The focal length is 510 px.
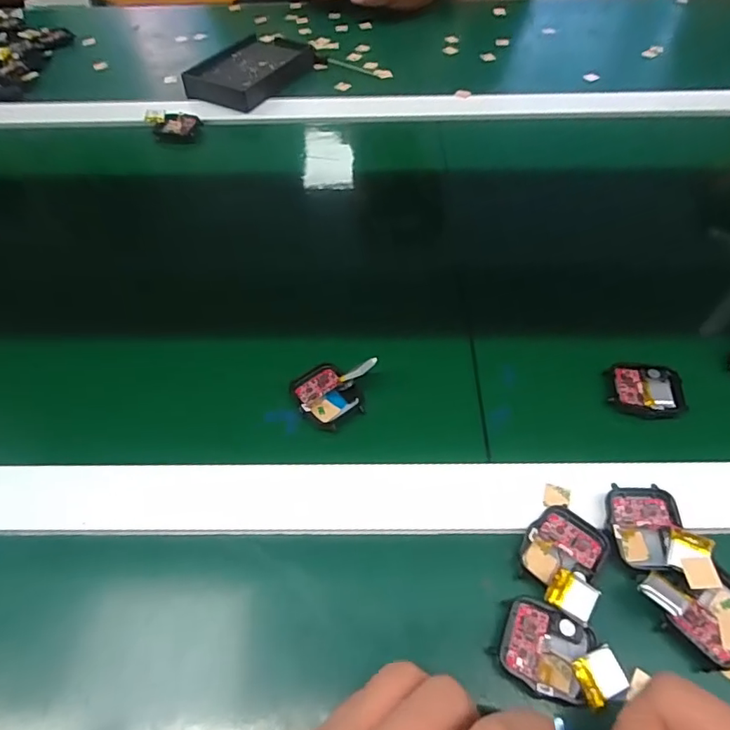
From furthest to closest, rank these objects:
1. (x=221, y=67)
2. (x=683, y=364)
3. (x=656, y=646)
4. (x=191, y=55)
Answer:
(x=191, y=55), (x=221, y=67), (x=683, y=364), (x=656, y=646)

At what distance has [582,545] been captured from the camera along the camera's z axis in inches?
10.63

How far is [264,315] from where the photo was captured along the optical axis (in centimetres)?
104.5

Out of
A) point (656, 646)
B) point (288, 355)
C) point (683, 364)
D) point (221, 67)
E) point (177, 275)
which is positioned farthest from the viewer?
point (288, 355)

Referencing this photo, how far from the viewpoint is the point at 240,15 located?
0.72m

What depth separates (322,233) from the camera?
1.05 meters

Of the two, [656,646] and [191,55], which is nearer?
[656,646]

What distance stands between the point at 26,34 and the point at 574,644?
2.866 feet

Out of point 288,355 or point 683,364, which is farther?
point 288,355

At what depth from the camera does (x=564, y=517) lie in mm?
278

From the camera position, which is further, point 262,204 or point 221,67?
point 262,204

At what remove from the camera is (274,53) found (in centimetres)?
60.8

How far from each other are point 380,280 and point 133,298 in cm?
50.0

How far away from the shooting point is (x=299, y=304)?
3.510 feet

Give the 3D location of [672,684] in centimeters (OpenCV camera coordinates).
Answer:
(11.5, 12.0, 19.1)

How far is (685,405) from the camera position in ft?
1.07

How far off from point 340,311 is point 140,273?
402 mm

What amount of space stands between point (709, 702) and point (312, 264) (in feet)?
3.19

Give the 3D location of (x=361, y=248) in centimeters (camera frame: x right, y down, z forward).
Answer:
(-0.7, -24.6, 107.9)

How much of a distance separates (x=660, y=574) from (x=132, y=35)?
816 mm

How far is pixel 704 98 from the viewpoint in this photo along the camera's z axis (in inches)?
21.75

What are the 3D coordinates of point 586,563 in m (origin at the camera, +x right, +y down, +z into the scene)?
(0.115, 0.103, 0.265)

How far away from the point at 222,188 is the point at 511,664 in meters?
0.92
